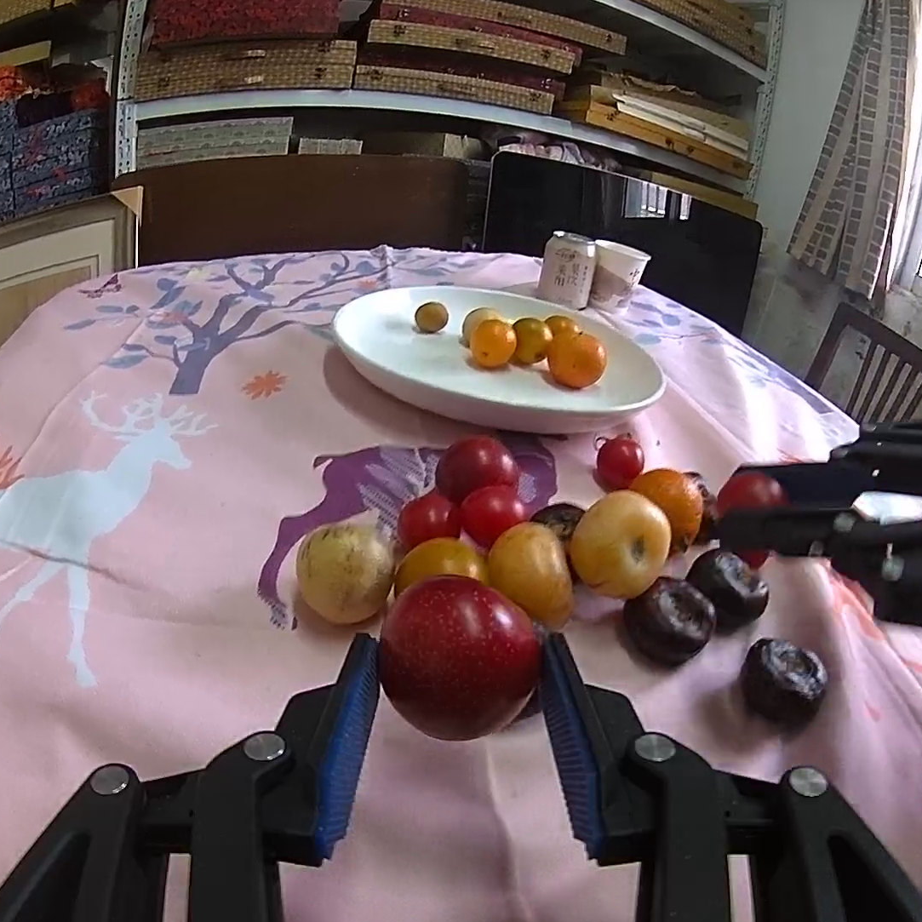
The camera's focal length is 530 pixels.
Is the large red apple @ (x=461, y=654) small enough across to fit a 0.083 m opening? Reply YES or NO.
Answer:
YES.
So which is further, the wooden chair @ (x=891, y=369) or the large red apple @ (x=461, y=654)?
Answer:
The wooden chair.
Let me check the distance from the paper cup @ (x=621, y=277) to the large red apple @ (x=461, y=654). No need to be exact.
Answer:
Approximately 0.61 m.
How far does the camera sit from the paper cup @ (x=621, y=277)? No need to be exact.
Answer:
Approximately 0.58 m.
